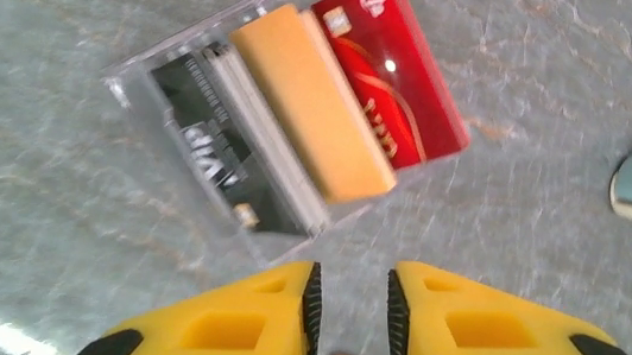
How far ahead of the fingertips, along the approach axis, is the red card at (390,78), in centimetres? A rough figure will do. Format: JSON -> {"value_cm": 12}
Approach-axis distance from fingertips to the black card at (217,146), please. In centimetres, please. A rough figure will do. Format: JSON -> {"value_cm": 10}
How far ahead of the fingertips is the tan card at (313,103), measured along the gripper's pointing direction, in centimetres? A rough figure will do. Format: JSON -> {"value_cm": 11}
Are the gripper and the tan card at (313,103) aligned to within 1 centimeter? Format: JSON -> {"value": false}
